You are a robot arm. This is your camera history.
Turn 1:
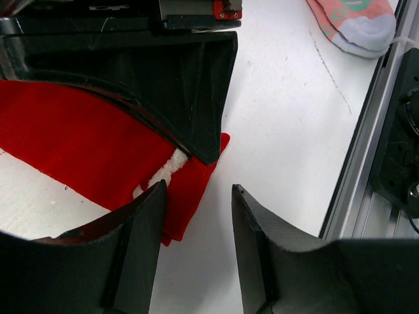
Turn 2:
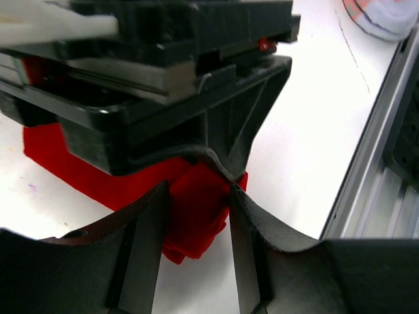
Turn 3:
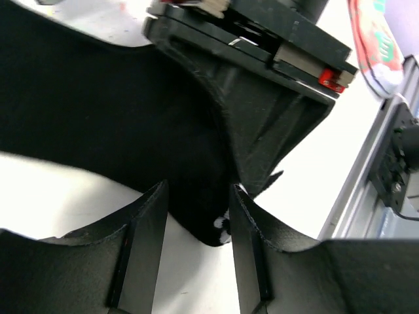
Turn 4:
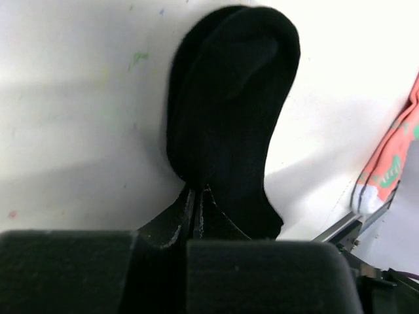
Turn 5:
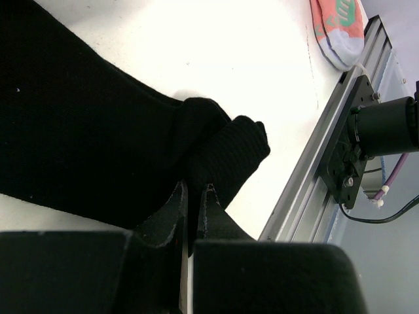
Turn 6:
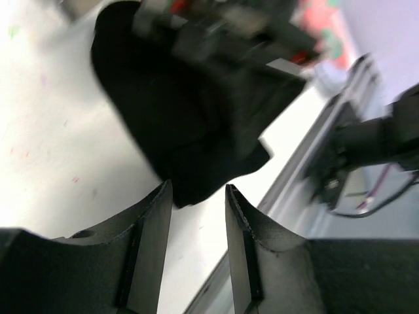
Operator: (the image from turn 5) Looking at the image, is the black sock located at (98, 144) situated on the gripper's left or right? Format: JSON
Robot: {"value": "left"}
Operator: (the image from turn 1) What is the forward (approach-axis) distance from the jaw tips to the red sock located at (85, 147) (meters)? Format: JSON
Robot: {"value_m": 0.029}
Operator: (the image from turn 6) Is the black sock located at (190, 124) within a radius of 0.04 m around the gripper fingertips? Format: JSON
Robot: {"value": false}
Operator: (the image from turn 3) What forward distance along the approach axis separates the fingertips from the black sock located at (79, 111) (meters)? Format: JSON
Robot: {"value_m": 0.029}
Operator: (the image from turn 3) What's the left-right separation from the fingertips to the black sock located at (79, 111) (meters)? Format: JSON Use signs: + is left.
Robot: {"left_m": 0.067}
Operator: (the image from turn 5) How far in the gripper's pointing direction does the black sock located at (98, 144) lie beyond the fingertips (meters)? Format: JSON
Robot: {"value_m": 0.008}
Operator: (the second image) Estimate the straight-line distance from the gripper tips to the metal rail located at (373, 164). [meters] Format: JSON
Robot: {"value_m": 0.179}
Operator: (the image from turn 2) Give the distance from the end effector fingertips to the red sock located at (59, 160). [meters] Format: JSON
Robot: {"value_m": 0.086}
